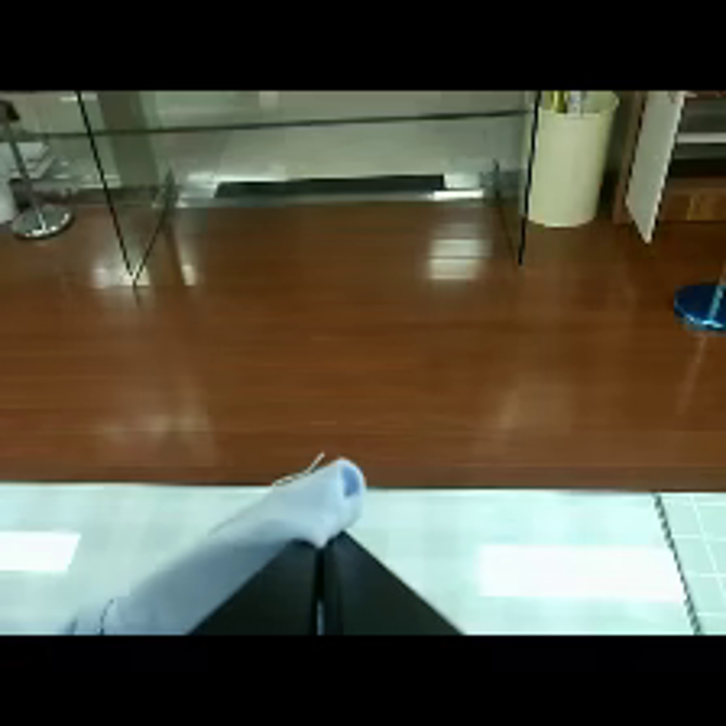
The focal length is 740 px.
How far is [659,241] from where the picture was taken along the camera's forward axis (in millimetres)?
1201

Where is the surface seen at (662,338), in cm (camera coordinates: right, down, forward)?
(47.4, -8.9, 101.5)

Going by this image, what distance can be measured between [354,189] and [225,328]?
47.2 centimetres

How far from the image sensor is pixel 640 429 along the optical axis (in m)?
0.89

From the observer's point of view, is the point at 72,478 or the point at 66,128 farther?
the point at 66,128

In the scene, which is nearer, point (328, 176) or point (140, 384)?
point (140, 384)

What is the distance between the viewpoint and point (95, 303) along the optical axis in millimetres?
1187

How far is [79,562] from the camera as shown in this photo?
2.608 feet

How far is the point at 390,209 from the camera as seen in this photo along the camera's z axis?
4.510 ft

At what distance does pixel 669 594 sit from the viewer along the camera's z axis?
721mm

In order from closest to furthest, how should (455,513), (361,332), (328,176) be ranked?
(455,513) < (361,332) < (328,176)

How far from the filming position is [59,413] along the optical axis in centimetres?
97.8

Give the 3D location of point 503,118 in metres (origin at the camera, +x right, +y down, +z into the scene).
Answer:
(0.335, -0.507, 1.320)

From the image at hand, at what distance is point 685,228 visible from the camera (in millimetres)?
1222

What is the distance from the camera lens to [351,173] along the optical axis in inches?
56.03

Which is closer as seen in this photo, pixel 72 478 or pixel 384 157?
pixel 72 478

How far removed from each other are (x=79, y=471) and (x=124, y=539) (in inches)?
5.22

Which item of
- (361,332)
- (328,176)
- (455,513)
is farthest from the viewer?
(328,176)

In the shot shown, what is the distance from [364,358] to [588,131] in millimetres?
514

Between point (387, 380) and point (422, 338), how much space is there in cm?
10.8

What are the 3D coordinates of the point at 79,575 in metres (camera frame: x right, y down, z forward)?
(-0.248, 0.181, 0.784)

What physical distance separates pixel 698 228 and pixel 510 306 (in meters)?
0.38

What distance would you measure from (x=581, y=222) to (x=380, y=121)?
40.0cm
